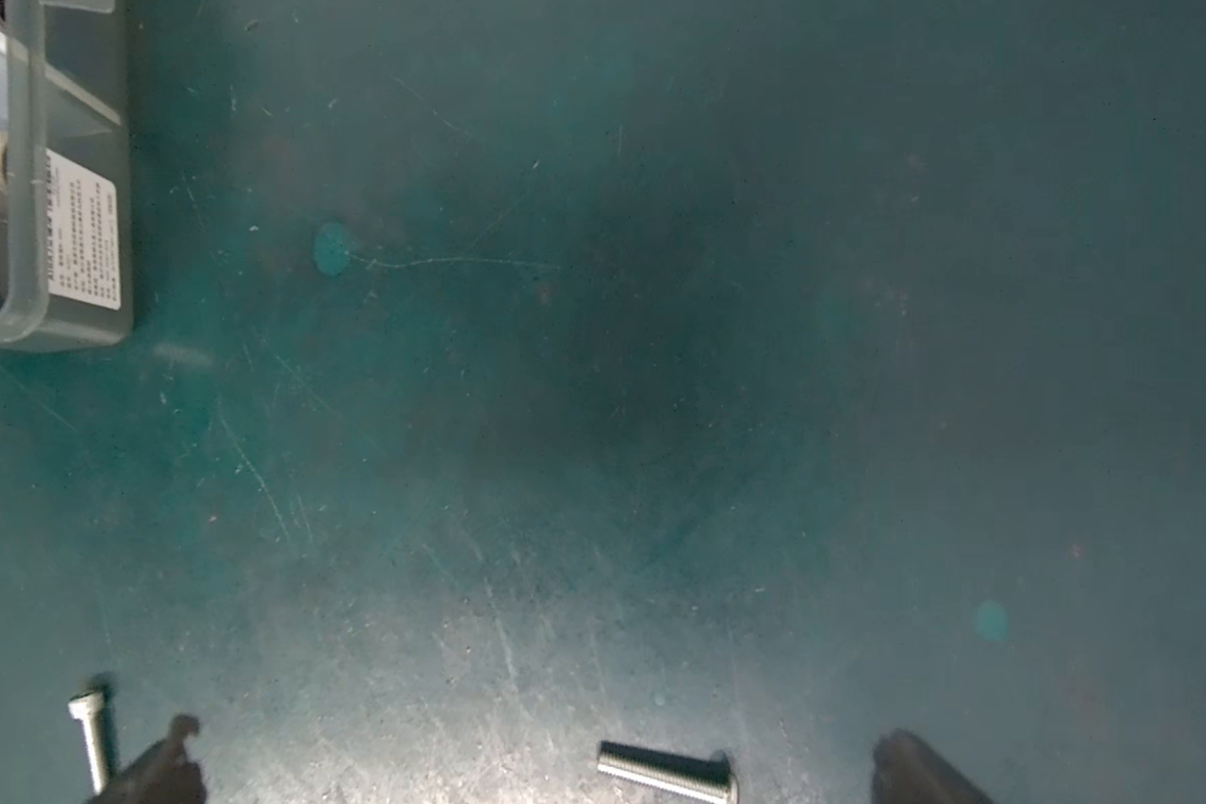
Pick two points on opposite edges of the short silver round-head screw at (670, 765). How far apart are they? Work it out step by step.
Physical size ≈ 3.8 cm
Opposite edges: (608, 740), (740, 793)
Size in pixels = √((740 − 608)² + (793 − 740)²) = 142 px
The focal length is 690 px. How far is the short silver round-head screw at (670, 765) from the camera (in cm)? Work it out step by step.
Depth = focal length × physical size / size in pixels = 690 × 3.8 / 142 = 18.5 cm
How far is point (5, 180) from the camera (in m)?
0.194
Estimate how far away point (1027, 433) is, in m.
0.192
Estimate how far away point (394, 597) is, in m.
0.202
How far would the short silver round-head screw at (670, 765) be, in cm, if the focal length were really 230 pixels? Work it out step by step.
Depth = focal length × physical size / size in pixels = 230 × 3.8 / 142 = 6.2 cm
